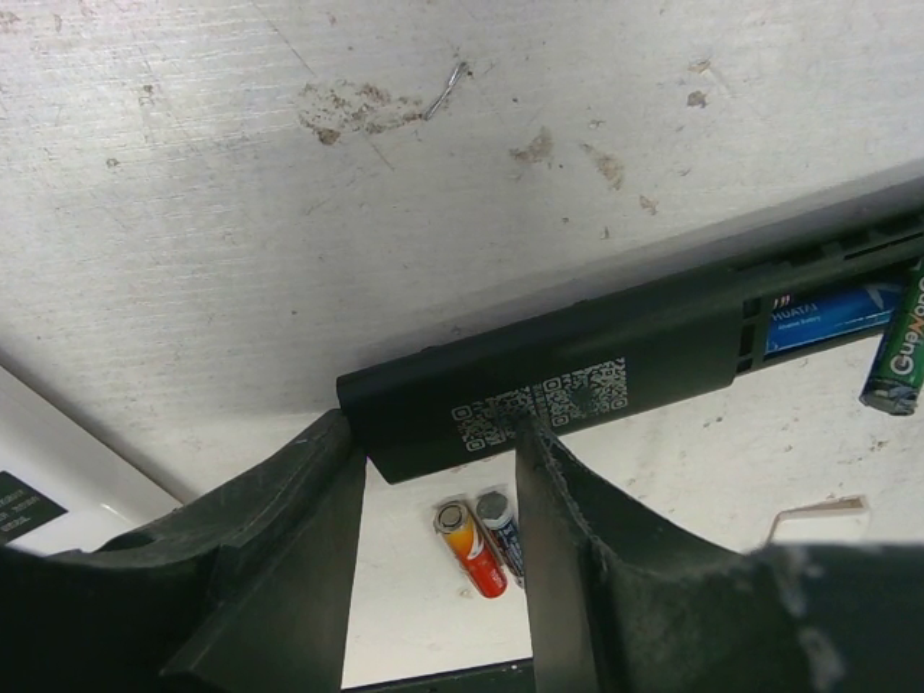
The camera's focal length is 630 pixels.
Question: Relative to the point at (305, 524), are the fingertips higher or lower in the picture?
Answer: Higher

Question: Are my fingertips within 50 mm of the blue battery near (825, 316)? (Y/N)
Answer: N

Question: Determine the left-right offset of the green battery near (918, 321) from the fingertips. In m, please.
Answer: 0.10 m right

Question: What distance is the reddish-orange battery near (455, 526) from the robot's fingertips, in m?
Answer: Approx. 0.05 m

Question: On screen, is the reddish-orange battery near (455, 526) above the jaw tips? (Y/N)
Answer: N

